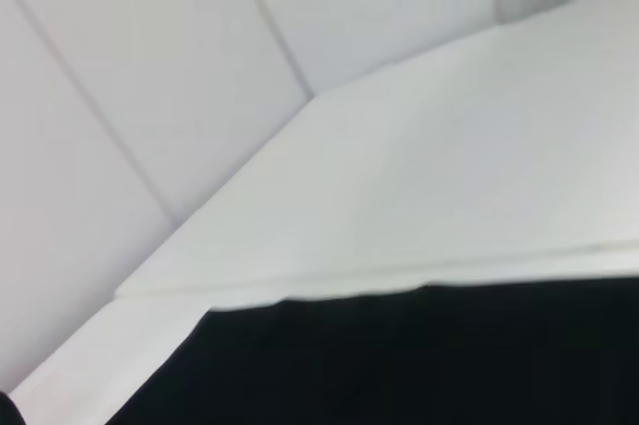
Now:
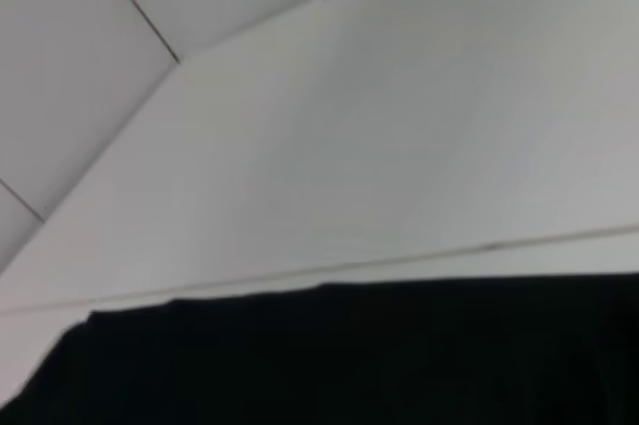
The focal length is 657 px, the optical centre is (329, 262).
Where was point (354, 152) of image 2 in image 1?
[466, 172]
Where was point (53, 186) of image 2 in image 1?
[191, 197]
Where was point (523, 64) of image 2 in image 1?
[631, 103]
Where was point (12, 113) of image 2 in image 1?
[166, 131]
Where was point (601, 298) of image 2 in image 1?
out of view
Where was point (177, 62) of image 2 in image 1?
[308, 102]
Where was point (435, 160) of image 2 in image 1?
[541, 178]
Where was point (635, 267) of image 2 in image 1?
out of view
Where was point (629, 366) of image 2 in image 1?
out of view
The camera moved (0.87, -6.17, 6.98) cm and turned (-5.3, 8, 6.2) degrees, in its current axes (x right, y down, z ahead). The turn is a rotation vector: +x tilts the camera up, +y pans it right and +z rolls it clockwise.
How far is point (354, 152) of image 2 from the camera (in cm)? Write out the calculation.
Same point in image 1: (466, 172)
Lens distortion: small
Without the rotation = (466, 172) rotated by (5.3, -8, -6.2) degrees = (360, 102)
Parallax in y = 102 - 152 = -50 px
Pixels from centre = 102 - 262 = -160 px
Depth = (focal length * move down - pixels from centre * move ahead) / parallax = (657 * (-6.17) - (-160) * 6.98) / (-50) = (-4053.69 - (-1116.8)) / (-50) = -2936.89 / (-50) = 58.7 cm
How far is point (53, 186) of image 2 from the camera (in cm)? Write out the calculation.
Same point in image 1: (191, 197)
Lens distortion: small
Without the rotation = (191, 197) rotated by (5.3, -8, -6.2) degrees = (79, 152)
Parallax in y = 152 - 186 = -34 px
Pixels from centre = 152 - 262 = -110 px
Depth = (focal length * move down - pixels from centre * move ahead) / parallax = (657 * (-6.17) - (-110) * 6.98) / (-34) = (-4053.69 - (-767.8)) / (-34) = -3285.89 / (-34) = 96.6 cm
